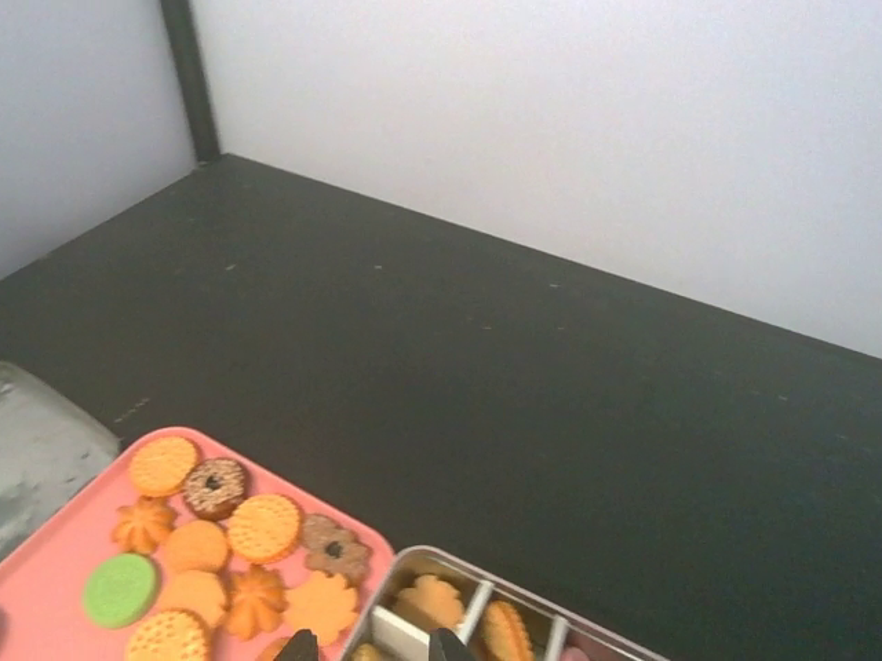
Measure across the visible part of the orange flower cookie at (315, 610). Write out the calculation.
Real size ≈ 3.6 cm
Edges: (298, 628), (345, 582)
Size in pixels = √((345 − 298)² + (628 − 582)²) = 66 px
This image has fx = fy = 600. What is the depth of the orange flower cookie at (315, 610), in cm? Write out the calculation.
Distance from the camera = focal length × real size ÷ size in pixels = 600 × 3.6 ÷ 66 = 32.7 cm
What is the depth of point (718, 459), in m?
0.417
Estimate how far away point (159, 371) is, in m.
0.502
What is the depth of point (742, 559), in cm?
36.2
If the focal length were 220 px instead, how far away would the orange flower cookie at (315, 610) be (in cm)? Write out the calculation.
Distance from the camera = focal length × real size ÷ size in pixels = 220 × 3.6 ÷ 66 = 12.0 cm
